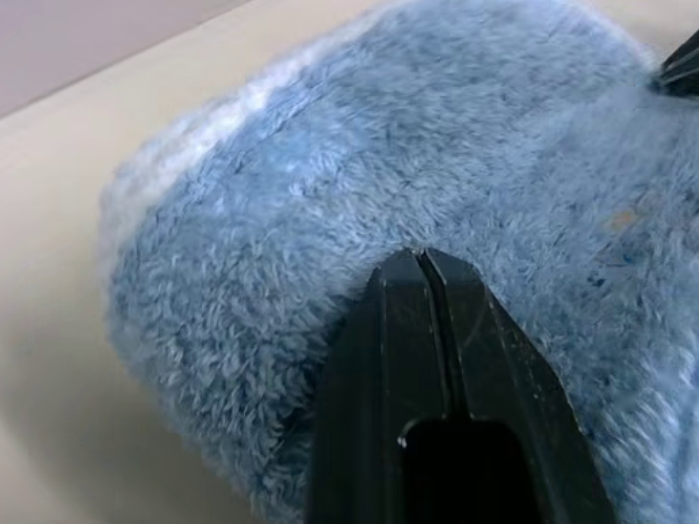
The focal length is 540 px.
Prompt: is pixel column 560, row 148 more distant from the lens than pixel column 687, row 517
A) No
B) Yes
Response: B

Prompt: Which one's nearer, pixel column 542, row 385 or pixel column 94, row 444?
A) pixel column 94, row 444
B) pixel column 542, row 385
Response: B

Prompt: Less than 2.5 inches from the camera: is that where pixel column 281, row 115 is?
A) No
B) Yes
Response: A

